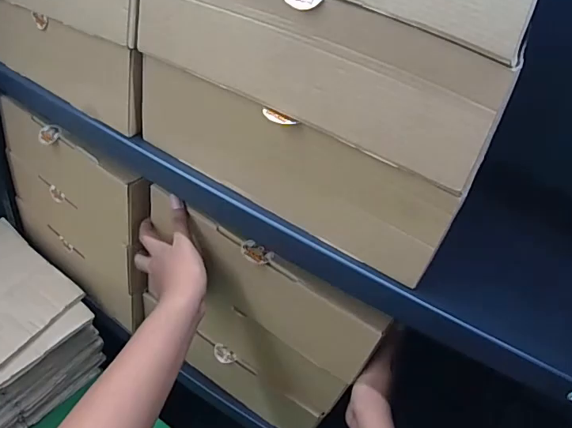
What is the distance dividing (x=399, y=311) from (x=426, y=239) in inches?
3.15

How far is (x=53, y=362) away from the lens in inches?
27.10

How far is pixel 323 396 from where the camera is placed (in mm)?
559

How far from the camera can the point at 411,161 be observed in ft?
1.099

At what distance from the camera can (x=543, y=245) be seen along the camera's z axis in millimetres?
465

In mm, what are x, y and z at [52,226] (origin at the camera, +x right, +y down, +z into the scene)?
(-367, 26, 706)

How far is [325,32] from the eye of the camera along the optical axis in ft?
1.034

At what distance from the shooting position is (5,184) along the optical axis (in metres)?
0.719

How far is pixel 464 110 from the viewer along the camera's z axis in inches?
11.62

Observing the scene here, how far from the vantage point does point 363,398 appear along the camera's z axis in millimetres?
486

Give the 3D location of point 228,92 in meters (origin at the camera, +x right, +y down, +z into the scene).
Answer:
(-0.046, -0.099, 0.384)

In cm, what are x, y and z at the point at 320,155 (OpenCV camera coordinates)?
(2.7, -4.5, 37.5)

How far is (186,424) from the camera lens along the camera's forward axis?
2.311 feet
